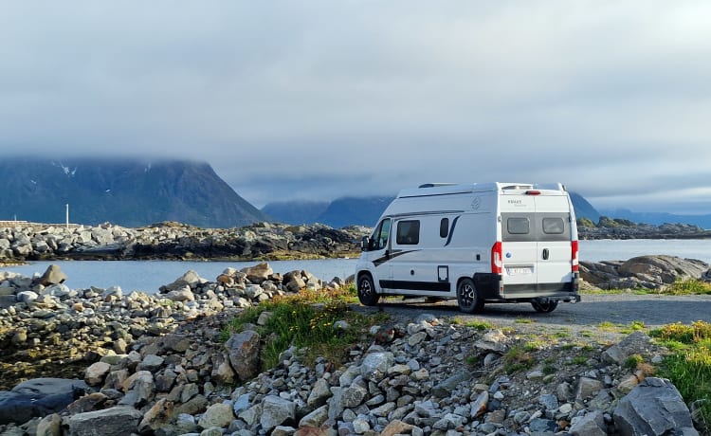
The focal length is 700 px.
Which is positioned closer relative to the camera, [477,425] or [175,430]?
[477,425]

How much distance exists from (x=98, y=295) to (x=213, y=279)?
1625 cm

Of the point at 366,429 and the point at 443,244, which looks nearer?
the point at 366,429

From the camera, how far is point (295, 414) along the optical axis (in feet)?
41.6

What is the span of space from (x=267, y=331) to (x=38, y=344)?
11.0 m

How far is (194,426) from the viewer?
13570 mm

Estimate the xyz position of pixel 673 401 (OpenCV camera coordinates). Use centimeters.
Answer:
(385, 222, 843)

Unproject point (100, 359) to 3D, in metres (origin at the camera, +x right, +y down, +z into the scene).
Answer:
(-7.56, 4.19, 20.62)

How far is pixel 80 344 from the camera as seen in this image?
2289cm

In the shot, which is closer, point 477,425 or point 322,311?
point 477,425

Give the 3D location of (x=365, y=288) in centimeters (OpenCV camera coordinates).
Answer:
(26, 186, 1836)

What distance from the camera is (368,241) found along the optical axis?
18281mm

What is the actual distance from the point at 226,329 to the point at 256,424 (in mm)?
5213

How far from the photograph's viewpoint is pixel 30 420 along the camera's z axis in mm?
15453

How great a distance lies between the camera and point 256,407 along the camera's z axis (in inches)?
520

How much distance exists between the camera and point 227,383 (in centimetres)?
1541

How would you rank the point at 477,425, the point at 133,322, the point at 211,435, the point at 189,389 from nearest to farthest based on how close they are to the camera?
the point at 477,425, the point at 211,435, the point at 189,389, the point at 133,322

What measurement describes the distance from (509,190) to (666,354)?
21.6 ft

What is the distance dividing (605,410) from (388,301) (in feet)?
35.9

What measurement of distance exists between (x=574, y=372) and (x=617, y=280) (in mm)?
21774

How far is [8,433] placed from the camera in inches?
584

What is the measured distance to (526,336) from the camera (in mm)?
12453

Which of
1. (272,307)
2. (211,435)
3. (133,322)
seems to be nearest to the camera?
(211,435)
